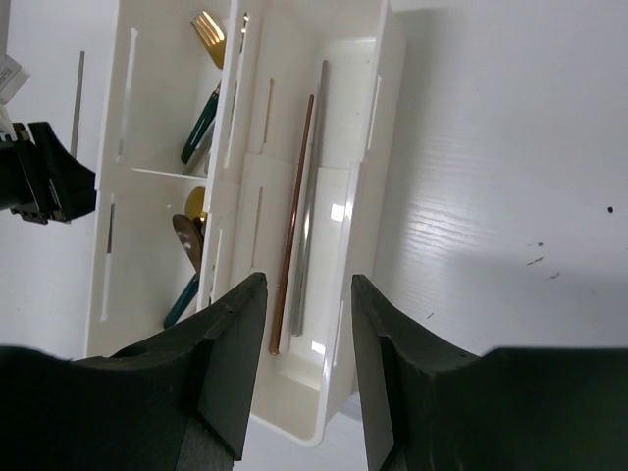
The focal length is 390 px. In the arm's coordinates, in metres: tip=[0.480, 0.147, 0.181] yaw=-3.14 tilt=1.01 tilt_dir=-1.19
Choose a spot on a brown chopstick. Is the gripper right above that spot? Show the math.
Brown chopstick: at (278, 319)
Spot straight below the gripper: (424, 265)
Offset right in the picture ~ -0.127 m
Offset up in the picture ~ -0.052 m
Picture right, in the arm's axes = (cos(yaw), sin(yaw)) = (cos(-3.14), sin(-3.14)) = (-1.000, -0.002)
Picture up, in the arm's axes = (-sin(yaw), cos(yaw)) = (0.002, -1.000)
Move = offset right * picture right + offset up * picture up = -0.127 * (-1.000, -0.002) + (-0.052) * (0.002, -1.000) = (0.127, 0.052) m
Target = tip + move = (0.480, 0.147) + (0.127, 0.052) = (0.607, 0.199) m
Distance to move = sqrt(0.127**2 + 0.052**2) = 0.137 m
Lined up (within 0.02 m)? 0.137 >= 0.02, so no
